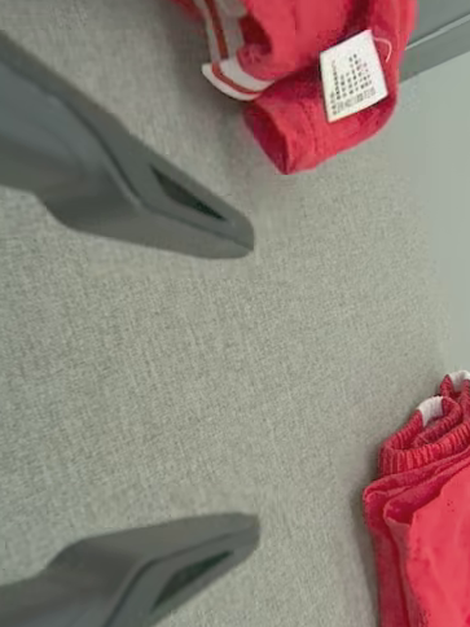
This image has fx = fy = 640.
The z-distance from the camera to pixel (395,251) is 39.1cm.
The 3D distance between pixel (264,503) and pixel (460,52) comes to 61.8cm.
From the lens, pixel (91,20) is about 23.5cm away.
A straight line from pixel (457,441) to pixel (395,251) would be 12.7cm long.
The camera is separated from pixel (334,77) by 24.8cm.
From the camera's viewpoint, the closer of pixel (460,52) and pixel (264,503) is pixel (264,503).
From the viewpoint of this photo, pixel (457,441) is 32.0cm away.
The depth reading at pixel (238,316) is 26.5cm.
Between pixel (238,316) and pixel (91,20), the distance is 12.0cm.
